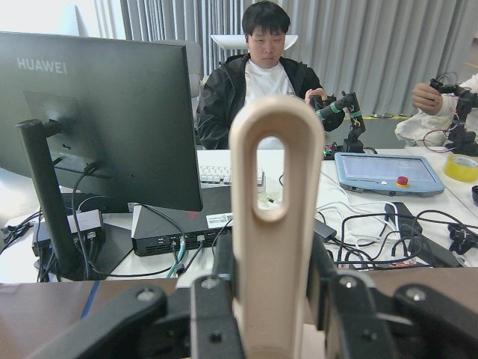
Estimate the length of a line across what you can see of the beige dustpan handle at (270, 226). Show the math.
Physical size ≈ 3.0 cm
Edge pixels: (234, 226), (312, 226)
Size in the image = 312 - 234 = 78 px
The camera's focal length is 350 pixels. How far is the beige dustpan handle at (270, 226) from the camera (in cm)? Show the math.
Distance from the camera = focal length × physical size / size in the image = 350 × 3.0 / 78 = 13.5 cm
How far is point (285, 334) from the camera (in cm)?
16.3
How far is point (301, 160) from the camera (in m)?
0.127
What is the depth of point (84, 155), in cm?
69.1
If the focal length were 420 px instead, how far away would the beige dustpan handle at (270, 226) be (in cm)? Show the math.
Distance from the camera = focal length × physical size / size in the image = 420 × 3.0 / 78 = 16.2 cm
